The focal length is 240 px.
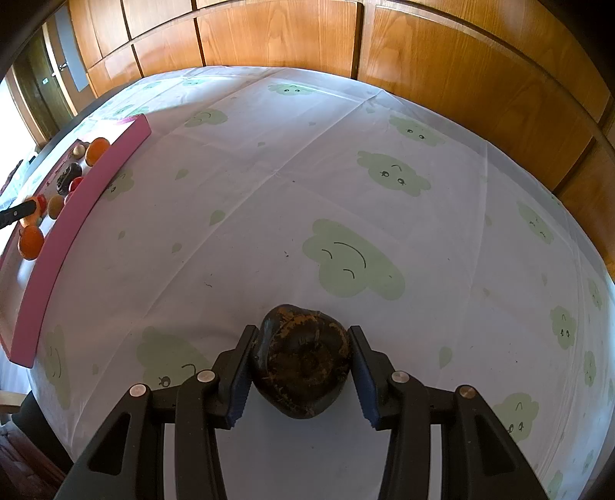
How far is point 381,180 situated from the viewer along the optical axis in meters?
0.173

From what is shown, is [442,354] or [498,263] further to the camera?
[498,263]

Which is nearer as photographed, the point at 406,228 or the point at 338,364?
the point at 338,364

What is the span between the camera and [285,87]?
0.248 m

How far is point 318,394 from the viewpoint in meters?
0.090

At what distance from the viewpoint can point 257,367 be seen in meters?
0.091

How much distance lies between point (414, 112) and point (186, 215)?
29.3 centimetres

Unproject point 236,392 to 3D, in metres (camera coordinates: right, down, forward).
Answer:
(-0.023, 0.044, 0.074)

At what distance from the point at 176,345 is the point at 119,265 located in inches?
3.13

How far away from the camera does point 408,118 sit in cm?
22.2

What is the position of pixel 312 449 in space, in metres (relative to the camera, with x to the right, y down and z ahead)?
(0.005, 0.092, 0.095)

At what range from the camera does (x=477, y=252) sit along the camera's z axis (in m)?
0.147

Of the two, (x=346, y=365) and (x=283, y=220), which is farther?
(x=283, y=220)

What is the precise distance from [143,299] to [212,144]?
15.2 cm

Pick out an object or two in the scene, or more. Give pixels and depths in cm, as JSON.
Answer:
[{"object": "tablecloth", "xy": [345, 172], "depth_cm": 17.5}]

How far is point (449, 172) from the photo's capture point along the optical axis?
183 mm

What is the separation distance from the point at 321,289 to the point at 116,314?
0.136m

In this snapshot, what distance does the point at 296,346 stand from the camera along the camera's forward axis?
0.303 feet
